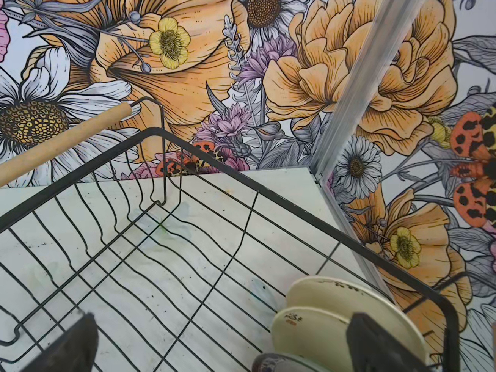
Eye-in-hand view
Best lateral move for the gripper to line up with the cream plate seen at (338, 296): right.
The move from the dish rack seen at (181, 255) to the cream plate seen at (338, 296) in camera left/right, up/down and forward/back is 194 mm to the right, 0 mm down and 153 mm back.
